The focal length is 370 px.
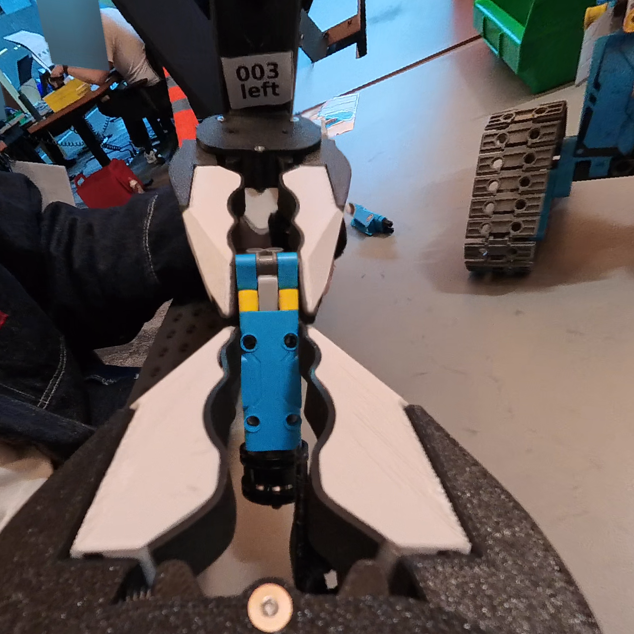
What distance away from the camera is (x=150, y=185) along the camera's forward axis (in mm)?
3204

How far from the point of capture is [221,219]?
17.4 cm

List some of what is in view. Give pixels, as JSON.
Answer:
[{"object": "green bin", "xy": [529, 9]}]

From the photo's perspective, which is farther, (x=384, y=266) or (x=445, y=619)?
(x=384, y=266)

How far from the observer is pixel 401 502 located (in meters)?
0.068

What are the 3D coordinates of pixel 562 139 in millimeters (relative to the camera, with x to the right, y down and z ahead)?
(135, -96, 246)

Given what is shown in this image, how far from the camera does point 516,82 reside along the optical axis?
47.5 centimetres

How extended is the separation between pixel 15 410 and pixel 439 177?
0.425 meters

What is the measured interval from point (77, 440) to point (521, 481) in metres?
0.318

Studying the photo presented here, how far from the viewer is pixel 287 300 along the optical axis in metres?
0.141

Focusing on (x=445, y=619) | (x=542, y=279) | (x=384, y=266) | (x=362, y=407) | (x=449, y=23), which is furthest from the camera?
(x=449, y=23)

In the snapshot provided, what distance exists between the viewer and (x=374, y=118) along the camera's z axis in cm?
55.1

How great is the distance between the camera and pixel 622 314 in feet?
0.760

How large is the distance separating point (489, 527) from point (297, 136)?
21.7 centimetres

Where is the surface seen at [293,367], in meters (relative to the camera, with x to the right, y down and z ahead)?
(-0.010, 0.020, 0.137)

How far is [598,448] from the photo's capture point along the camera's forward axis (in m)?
0.184

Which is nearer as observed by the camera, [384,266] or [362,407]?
[362,407]

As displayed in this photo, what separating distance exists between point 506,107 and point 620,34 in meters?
0.259
